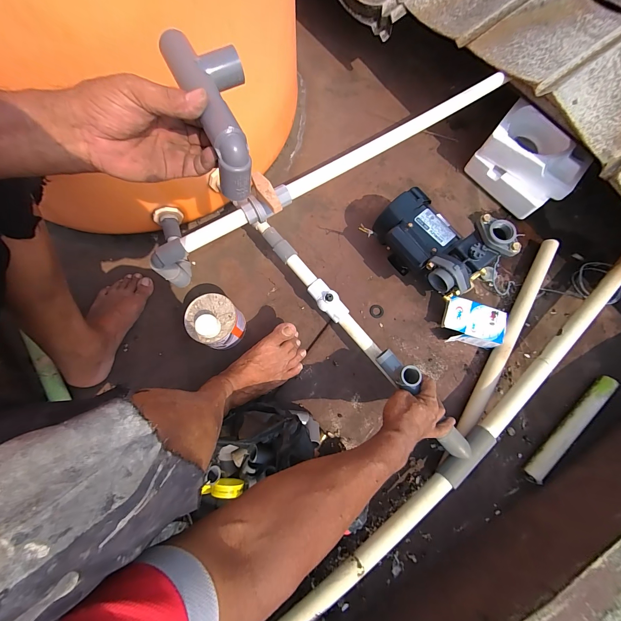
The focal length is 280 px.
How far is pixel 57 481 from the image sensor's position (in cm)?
12.7

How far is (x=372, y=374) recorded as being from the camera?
60.7 centimetres

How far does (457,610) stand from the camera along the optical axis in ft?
1.375

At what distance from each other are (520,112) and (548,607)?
90.8cm

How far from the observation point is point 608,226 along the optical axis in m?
0.688

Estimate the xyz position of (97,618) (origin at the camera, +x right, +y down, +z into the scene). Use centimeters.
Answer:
(-12.5, 18.1, 16.5)

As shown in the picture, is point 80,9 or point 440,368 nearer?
point 80,9

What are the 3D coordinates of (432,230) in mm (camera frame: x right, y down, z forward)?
(242, -159, 559)

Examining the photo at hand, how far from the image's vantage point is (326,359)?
0.616 meters

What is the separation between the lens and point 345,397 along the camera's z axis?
0.597m

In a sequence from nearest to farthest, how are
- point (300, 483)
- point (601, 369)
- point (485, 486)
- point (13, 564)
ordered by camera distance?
1. point (13, 564)
2. point (300, 483)
3. point (485, 486)
4. point (601, 369)

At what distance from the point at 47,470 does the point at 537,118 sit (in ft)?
3.230

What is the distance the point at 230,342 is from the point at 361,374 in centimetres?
28.8

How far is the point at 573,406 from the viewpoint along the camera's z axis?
0.591 metres

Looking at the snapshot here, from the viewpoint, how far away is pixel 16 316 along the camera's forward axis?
41.1 cm

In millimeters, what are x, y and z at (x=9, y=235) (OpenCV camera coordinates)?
(-393, -99, 367)

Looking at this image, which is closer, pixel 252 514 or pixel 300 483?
pixel 252 514

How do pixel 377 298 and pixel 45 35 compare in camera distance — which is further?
pixel 377 298

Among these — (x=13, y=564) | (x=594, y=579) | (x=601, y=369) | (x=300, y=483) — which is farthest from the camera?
(x=601, y=369)

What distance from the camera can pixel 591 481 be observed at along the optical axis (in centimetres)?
49.4

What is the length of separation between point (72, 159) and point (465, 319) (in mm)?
668

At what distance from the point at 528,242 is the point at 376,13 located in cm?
67.6
